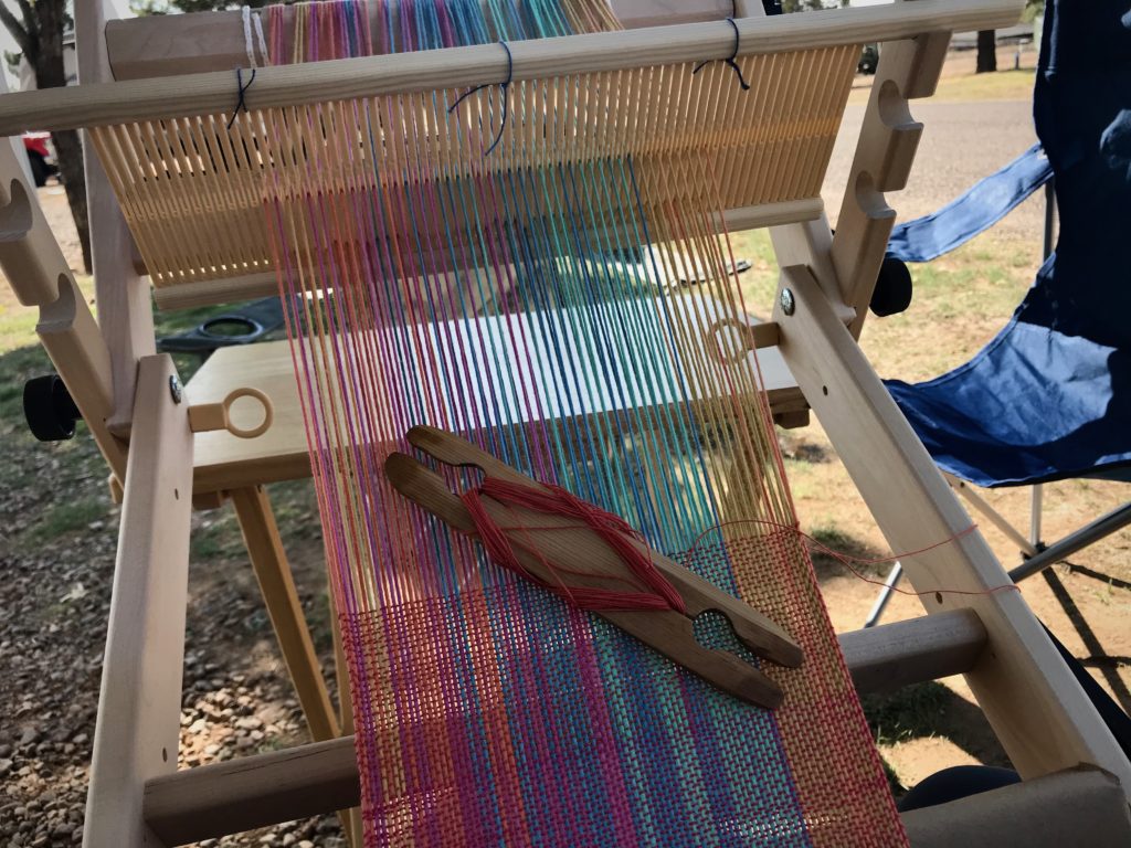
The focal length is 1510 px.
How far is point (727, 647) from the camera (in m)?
0.737
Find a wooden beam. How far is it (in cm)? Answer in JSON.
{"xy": [271, 279], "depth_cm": 86.0}
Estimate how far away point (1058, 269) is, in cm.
128.4
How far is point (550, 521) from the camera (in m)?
0.767
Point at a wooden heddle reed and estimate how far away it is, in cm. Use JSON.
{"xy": [431, 141], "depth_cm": 83.8}
